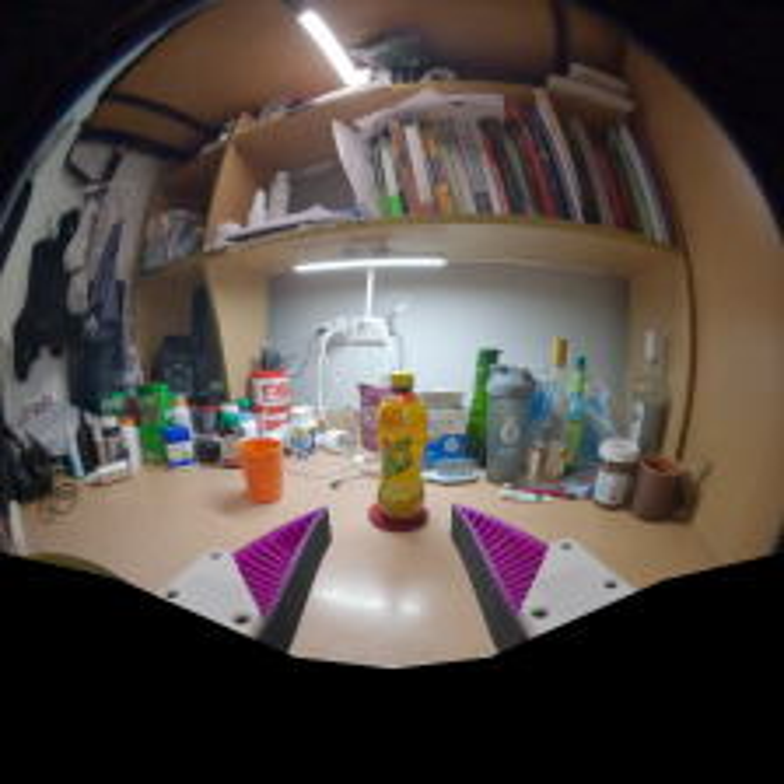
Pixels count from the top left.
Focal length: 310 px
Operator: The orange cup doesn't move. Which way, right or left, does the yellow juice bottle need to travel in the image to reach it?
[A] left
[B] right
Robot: [A] left
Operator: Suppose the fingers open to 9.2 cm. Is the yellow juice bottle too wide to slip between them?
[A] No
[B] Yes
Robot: [A] No
